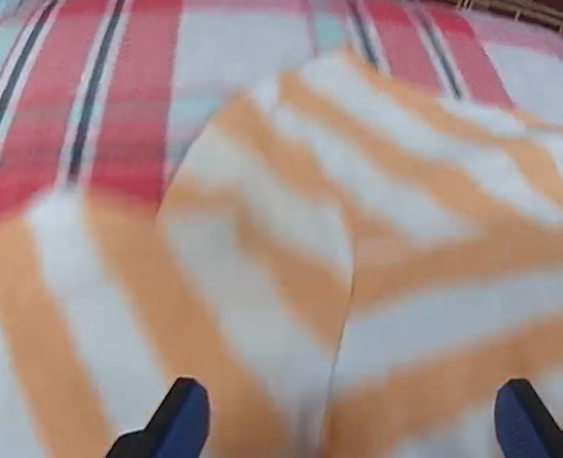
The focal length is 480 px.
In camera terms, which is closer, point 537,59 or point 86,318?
point 86,318

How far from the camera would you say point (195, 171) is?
0.652ft

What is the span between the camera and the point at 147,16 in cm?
26.4

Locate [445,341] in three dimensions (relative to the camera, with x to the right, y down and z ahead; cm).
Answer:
(6.0, 4.1, 16.7)

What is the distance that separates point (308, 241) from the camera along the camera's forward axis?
0.184 meters

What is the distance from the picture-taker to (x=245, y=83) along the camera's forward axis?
23.7 centimetres

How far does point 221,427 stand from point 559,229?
0.184 m

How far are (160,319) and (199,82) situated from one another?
0.421 feet

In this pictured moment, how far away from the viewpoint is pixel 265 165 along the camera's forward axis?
0.201 metres

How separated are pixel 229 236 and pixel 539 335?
133mm

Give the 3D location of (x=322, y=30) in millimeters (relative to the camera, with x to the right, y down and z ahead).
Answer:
(22, -121, 276)

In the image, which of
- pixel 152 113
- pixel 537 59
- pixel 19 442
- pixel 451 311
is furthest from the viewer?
pixel 537 59

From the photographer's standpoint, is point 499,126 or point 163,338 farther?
point 499,126

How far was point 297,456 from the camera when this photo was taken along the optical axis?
144 millimetres

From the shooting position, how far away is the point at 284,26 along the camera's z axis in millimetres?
273

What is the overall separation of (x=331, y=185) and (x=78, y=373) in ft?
0.401

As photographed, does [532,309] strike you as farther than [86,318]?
Yes

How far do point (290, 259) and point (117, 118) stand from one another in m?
0.108

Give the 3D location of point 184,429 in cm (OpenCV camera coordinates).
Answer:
(-2.2, 4.3, 9.8)

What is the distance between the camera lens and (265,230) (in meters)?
0.186

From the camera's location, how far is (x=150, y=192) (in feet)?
0.633

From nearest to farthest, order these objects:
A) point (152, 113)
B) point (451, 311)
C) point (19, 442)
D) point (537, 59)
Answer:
point (19, 442)
point (451, 311)
point (152, 113)
point (537, 59)
